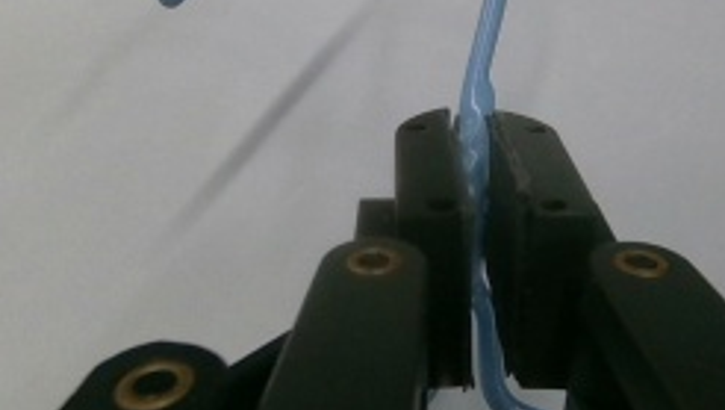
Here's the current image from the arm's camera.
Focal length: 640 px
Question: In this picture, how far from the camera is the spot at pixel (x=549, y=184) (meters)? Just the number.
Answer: 0.090

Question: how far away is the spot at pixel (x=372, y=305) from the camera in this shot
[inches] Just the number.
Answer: 2.9

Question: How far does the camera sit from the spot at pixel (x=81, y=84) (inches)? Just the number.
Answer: 6.4

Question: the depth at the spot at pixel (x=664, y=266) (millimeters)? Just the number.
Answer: 77

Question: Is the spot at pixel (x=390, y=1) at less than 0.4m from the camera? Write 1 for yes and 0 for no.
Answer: 1

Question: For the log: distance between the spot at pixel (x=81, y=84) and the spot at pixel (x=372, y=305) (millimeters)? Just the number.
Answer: 119

